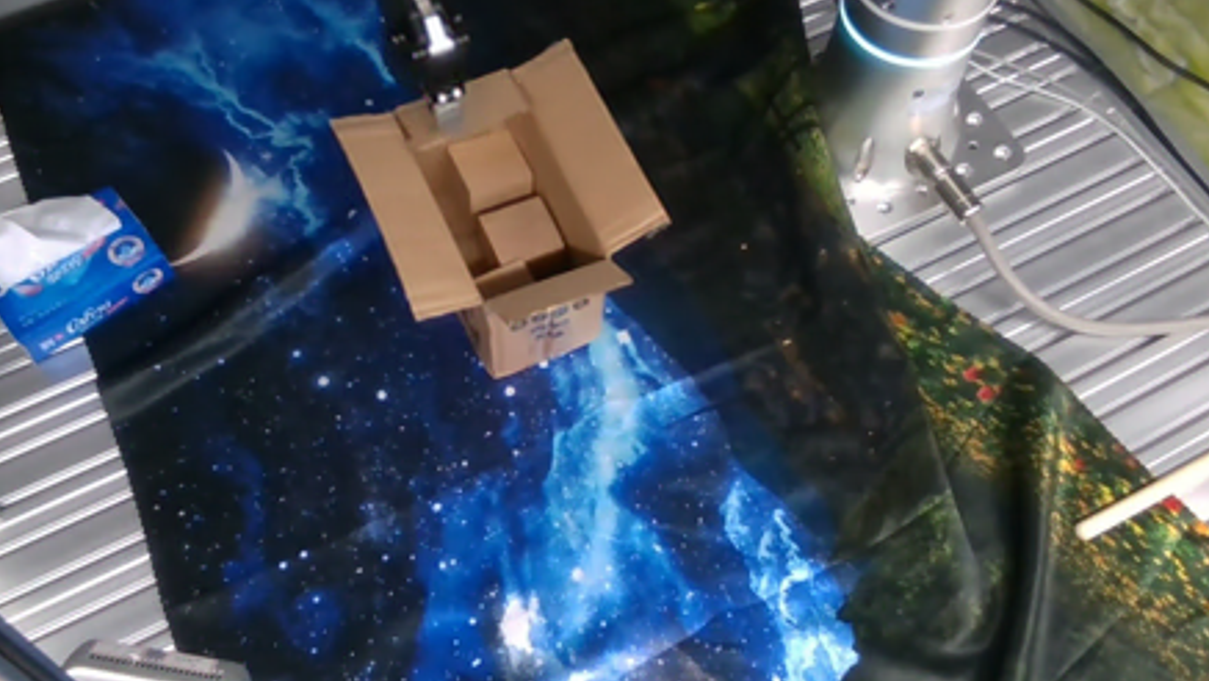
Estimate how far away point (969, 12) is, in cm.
102.6
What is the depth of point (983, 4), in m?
1.027
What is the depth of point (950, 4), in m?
1.010
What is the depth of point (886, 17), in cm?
104.2
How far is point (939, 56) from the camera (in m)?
1.067
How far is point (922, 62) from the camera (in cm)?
107.2
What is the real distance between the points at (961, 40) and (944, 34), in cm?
2.5
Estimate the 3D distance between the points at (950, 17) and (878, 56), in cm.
7.3
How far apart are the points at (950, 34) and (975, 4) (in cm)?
3.3
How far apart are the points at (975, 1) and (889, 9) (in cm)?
6.6
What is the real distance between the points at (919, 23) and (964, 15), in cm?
3.5
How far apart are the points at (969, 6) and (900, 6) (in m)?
0.054
